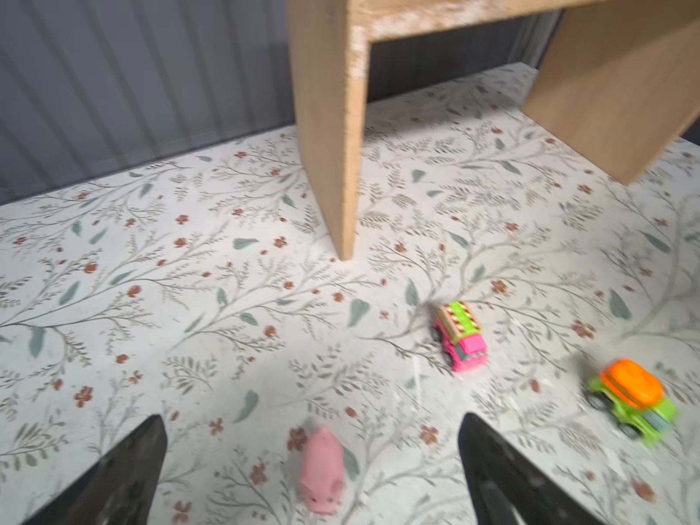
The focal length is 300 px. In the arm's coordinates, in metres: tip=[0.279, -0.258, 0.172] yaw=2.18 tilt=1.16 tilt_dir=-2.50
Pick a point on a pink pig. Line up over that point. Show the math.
Pink pig: pixel (322, 470)
Going straight down, the gripper lands at: (324, 480)
Offset right in the picture: about -0.002 m
Offset up in the picture: about 0.005 m
Picture right, in the arm's axes = (cos(yaw), sin(yaw)) = (cos(2.18), sin(2.18)) = (-0.572, 0.820)
Picture up, in the arm's axes = (-sin(yaw), cos(yaw)) = (-0.820, -0.572)
Move = offset right * picture right + offset up * picture up = -0.002 * (-0.572, 0.820) + 0.005 * (-0.820, -0.572) = (-0.003, -0.004) m
Target = tip + move = (0.279, -0.258) + (-0.003, -0.004) = (0.276, -0.262) m
Length of the move = sqrt((-0.003)^2 + (-0.004)^2) = 0.005 m
Lined up to begin with (within 0.02 m)? 0.005 < 0.02, so yes
